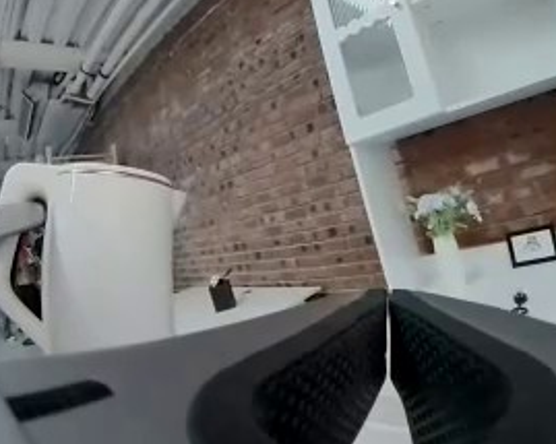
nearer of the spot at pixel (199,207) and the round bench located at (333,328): No round bench in this image.
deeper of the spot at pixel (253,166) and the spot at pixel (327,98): The spot at pixel (253,166).
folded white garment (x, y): Not visible.
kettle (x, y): (104,242)
